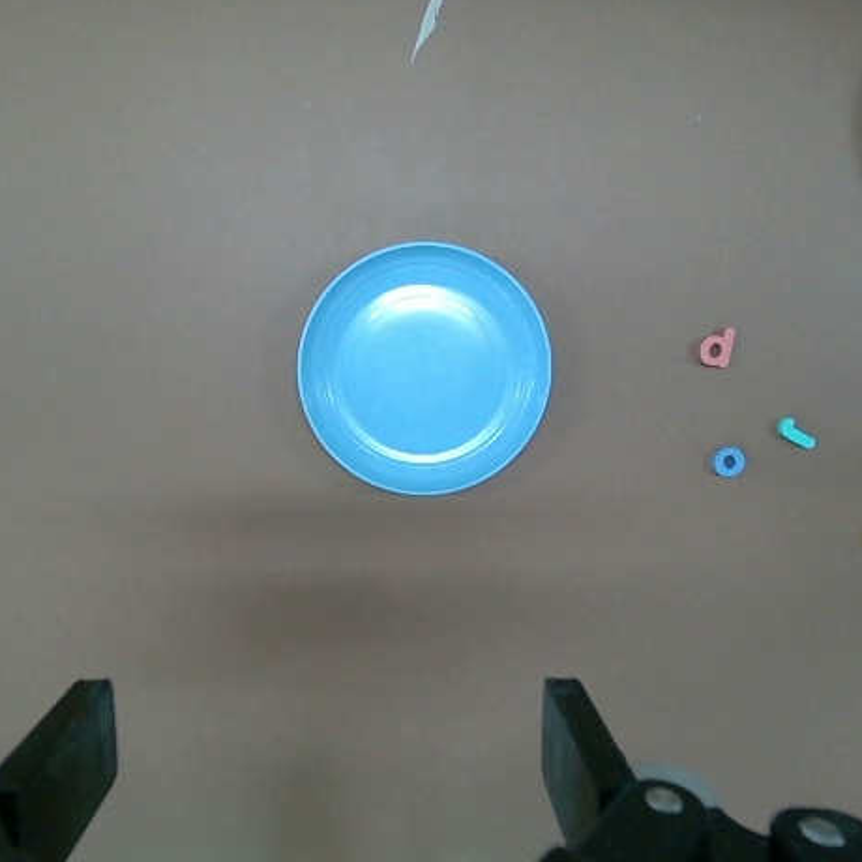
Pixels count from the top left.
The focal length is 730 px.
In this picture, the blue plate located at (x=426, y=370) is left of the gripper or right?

right

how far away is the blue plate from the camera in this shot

58.3 centimeters

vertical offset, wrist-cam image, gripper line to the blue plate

up 6.5 centimeters

